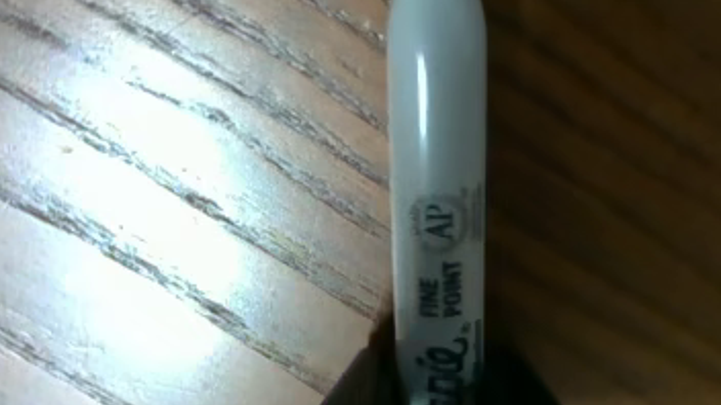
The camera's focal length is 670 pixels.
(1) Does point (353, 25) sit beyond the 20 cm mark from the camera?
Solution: no
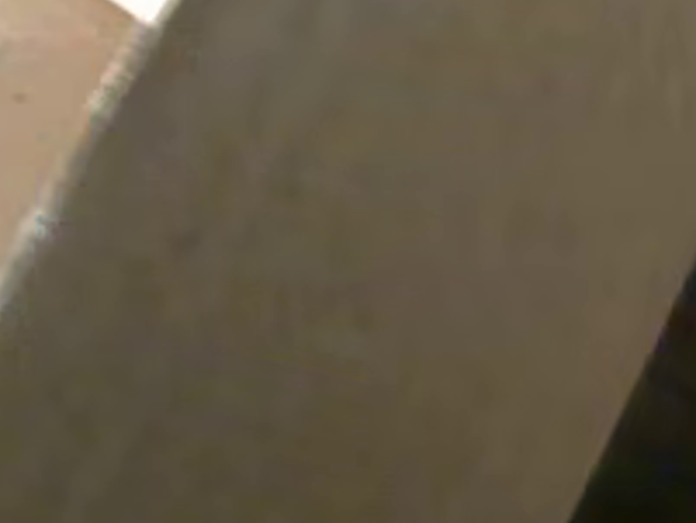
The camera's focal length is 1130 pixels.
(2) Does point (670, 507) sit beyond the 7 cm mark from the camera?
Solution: yes
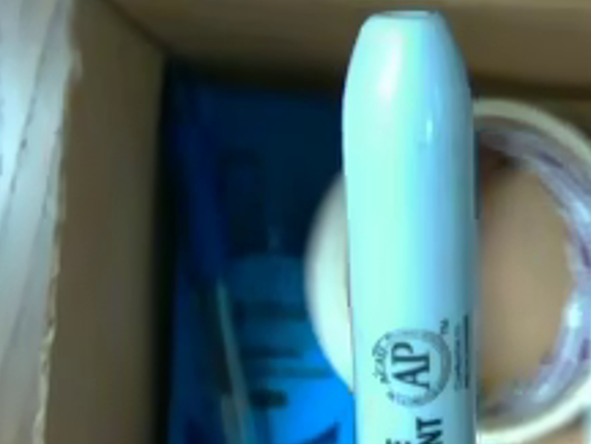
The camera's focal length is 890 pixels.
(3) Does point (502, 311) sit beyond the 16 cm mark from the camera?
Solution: yes
